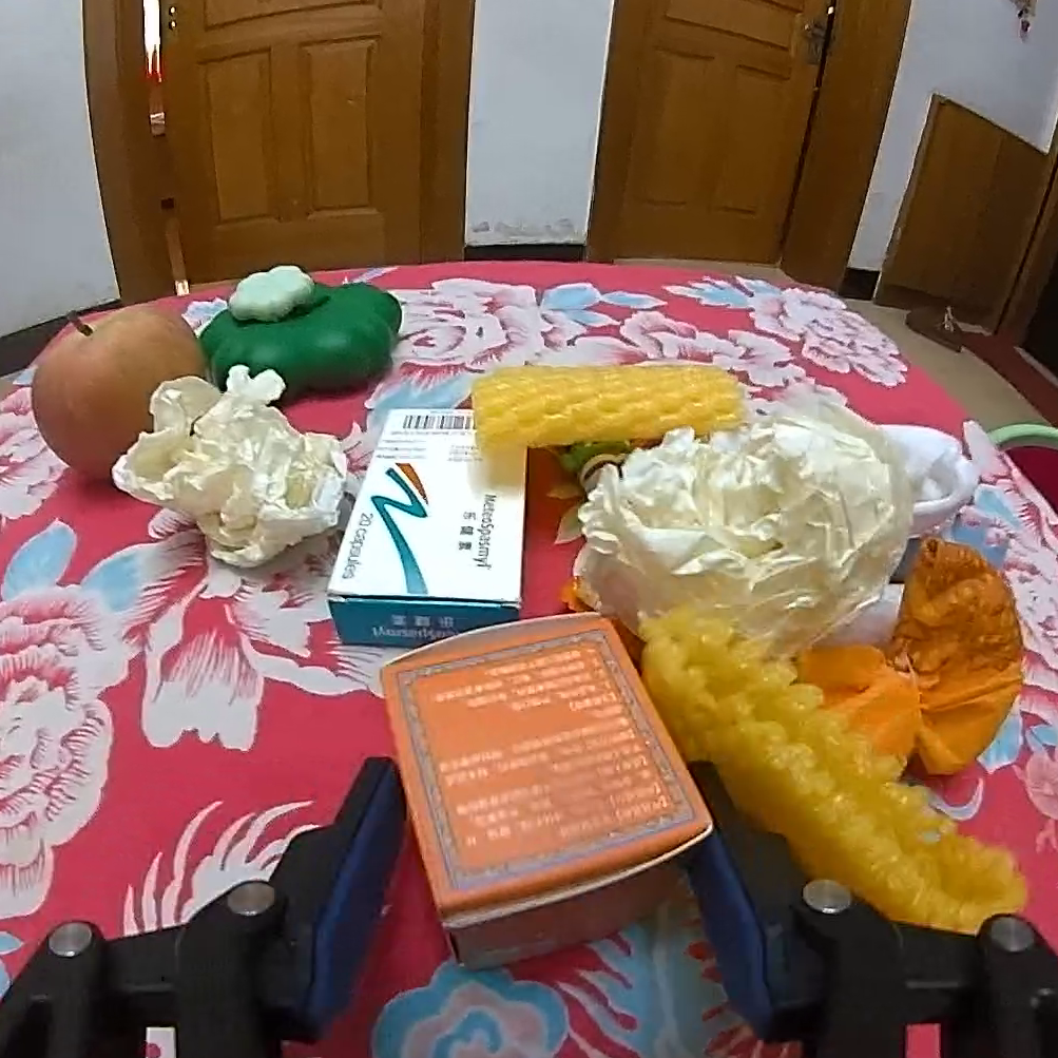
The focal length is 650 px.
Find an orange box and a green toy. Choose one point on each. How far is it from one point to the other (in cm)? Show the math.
Orange box: pixel (550, 787), depth ~ 9.9 cm
Green toy: pixel (332, 345), depth ~ 24.3 cm
Offset across the image ~ 16.3 cm
Depth offset = 24.3 - 9.9 = 14.4 cm
Total distance = sqrt(offset across the image**2 + depth offset**2) = sqrt(16.3**2 + 14.4**2) = 21.7 cm
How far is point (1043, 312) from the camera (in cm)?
194.6
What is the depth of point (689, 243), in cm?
196.9
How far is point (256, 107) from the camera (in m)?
1.303
